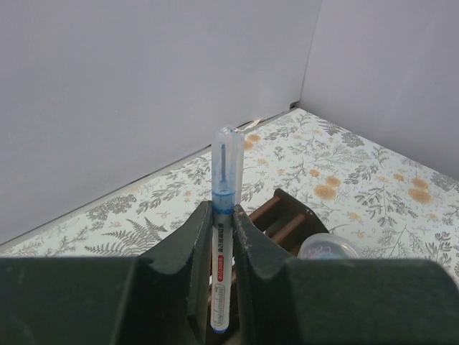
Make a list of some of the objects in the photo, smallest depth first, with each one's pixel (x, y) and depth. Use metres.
clear plastic container: [317, 246]; 0.268 m
dark brown wooden rack: [287, 221]; 0.316 m

